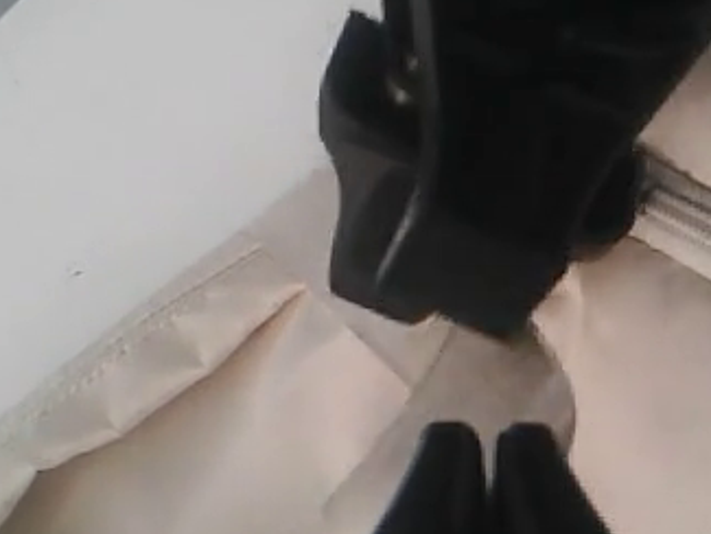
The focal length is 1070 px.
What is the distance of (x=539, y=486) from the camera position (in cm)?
9.9

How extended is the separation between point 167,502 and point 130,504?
0.044ft

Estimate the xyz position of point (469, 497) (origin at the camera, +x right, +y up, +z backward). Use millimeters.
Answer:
(10, -21, -98)

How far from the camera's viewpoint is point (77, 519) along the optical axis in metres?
0.394

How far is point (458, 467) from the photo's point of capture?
4.07 inches

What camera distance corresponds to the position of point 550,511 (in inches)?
3.70

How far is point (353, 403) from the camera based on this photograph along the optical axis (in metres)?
0.381

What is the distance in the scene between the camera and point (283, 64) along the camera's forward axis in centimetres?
51.7

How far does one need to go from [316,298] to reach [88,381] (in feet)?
0.282

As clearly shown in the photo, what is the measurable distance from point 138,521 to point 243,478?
3.8 centimetres

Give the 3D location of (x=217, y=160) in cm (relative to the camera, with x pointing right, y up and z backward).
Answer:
(-6.2, 4.8, -49.4)

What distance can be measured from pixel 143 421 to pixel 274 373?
50mm

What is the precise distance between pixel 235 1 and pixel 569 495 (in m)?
0.484

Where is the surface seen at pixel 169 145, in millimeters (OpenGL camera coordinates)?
(-85, 56, -506)

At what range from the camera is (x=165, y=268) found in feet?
1.538

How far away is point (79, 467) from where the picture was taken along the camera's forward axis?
40.2 centimetres

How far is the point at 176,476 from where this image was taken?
39.3 centimetres

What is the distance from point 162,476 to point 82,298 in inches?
4.29
